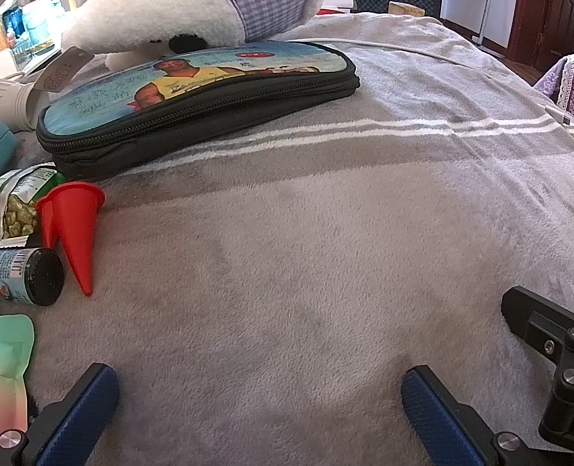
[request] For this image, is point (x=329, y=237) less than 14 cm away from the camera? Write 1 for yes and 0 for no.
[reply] 0
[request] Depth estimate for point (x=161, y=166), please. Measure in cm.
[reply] 23.4
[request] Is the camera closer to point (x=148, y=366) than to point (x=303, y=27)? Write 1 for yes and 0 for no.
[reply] 1
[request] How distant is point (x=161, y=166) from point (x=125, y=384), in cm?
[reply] 16.0
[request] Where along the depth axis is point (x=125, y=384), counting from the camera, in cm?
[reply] 12.6
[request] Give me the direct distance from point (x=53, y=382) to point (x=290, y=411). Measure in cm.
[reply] 11.2
